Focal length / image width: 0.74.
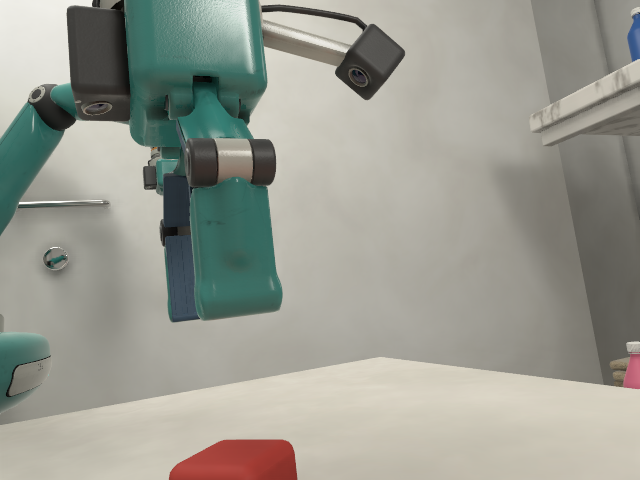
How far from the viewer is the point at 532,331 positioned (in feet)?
5.60

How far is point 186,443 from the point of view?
1.167ft

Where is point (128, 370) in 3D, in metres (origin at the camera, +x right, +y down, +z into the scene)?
(-0.482, 0.328, 1.207)

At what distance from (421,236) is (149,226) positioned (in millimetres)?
855

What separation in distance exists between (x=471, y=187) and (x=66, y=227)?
4.234 feet

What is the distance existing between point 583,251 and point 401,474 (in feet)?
7.11

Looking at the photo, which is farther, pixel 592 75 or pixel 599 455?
pixel 592 75

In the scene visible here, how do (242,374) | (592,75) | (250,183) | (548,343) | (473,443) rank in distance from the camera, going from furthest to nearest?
(592,75) > (548,343) > (242,374) > (473,443) > (250,183)

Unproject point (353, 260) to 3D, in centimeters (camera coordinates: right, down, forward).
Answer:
(10.4, 6.4, 149.0)

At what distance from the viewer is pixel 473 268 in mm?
1656

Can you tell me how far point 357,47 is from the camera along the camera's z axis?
23.2 centimetres

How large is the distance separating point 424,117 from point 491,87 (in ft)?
1.16

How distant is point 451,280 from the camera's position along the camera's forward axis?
1614 mm

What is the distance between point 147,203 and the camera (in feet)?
4.23

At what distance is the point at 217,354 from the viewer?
50.91 inches

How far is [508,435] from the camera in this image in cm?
28.5

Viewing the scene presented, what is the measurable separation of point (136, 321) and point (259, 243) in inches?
46.91

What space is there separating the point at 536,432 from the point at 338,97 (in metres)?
1.41

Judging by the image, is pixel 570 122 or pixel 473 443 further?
pixel 570 122

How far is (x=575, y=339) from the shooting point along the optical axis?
1777 millimetres

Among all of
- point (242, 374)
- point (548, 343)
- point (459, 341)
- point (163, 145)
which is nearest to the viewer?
point (163, 145)

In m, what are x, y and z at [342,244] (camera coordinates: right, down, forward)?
(0.070, 0.014, 1.485)

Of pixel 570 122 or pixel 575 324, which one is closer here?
pixel 570 122
